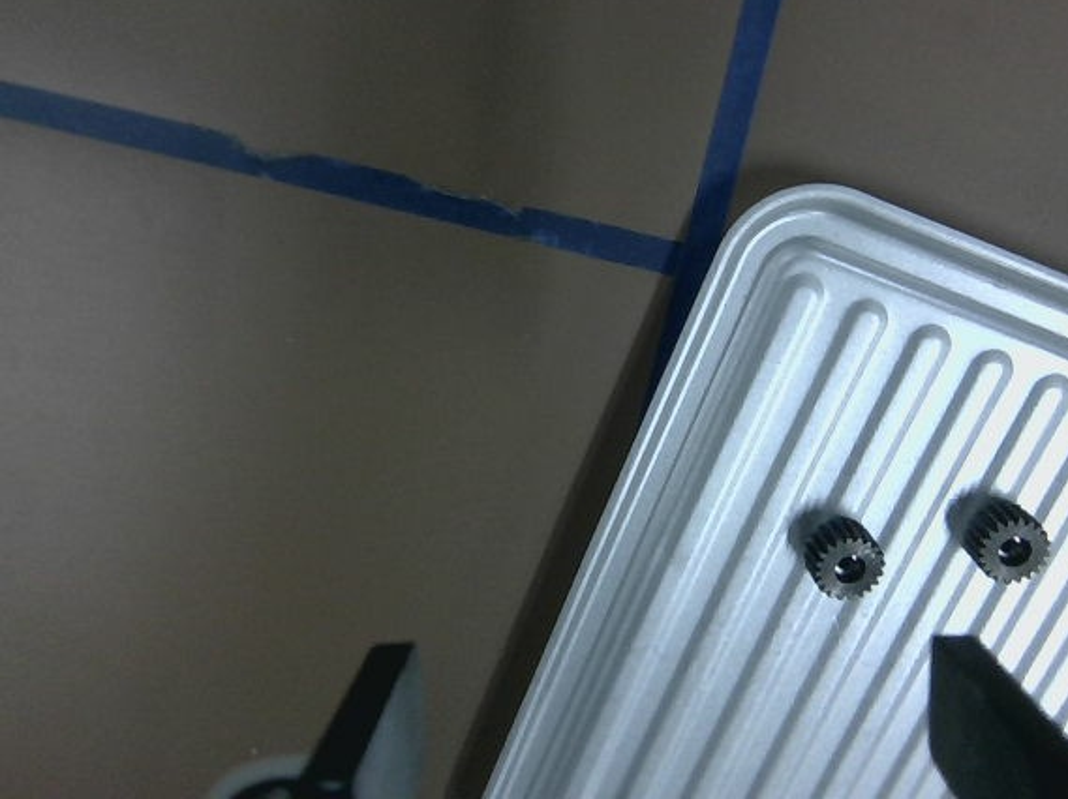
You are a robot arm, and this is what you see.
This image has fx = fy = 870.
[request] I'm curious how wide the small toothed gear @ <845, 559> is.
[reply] 20 mm.
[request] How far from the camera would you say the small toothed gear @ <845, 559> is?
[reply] 257 mm.
